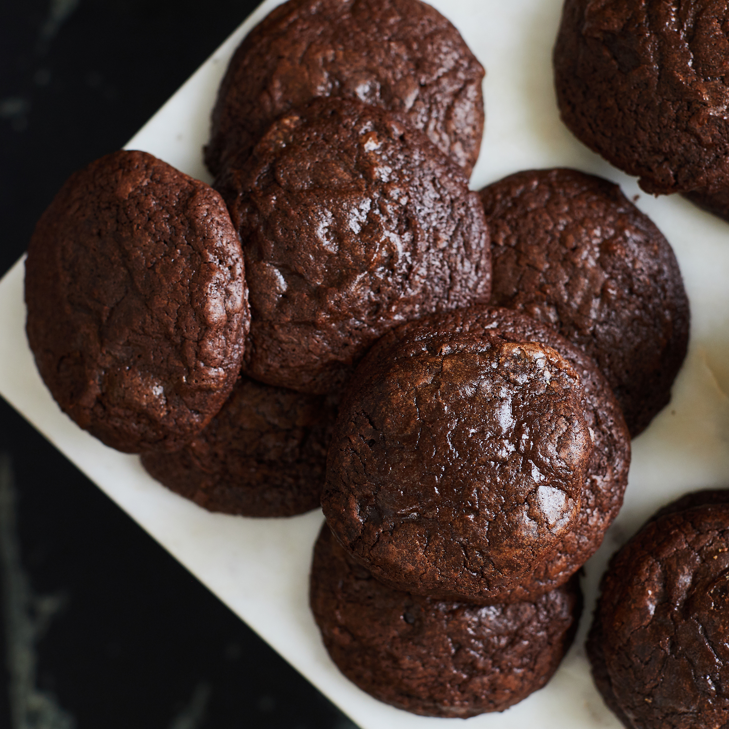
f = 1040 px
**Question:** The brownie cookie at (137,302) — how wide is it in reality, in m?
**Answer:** 0.072 meters.

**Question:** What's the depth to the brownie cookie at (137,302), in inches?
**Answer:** 9.8 inches.

